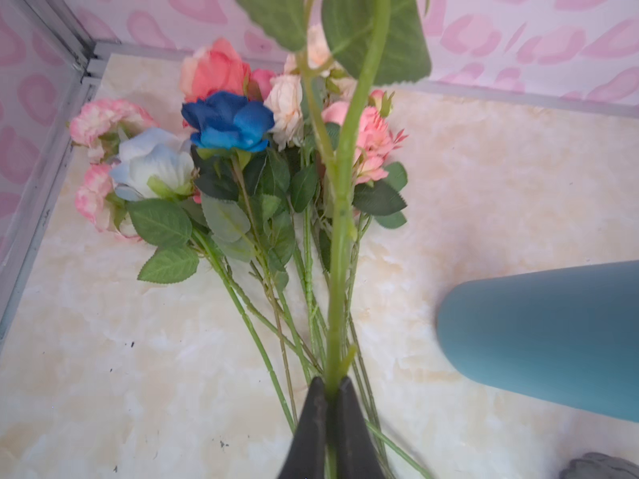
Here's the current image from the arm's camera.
- Please tell me the depth of the blue vase near 578,340 as seen from the camera.
a. 0.091 metres b. 0.059 metres c. 0.139 metres d. 0.213 metres
- c. 0.139 metres
- Estimate the camera's range to the flowers near 228,120.
a. 0.734 metres b. 0.407 metres c. 0.226 metres
- c. 0.226 metres
- what is distance of point 164,243 to the camera
a. 0.264 metres b. 0.375 metres c. 0.534 metres d. 0.185 metres
- a. 0.264 metres
- the depth at point 563,266?
a. 0.159 metres b. 0.314 metres
- b. 0.314 metres
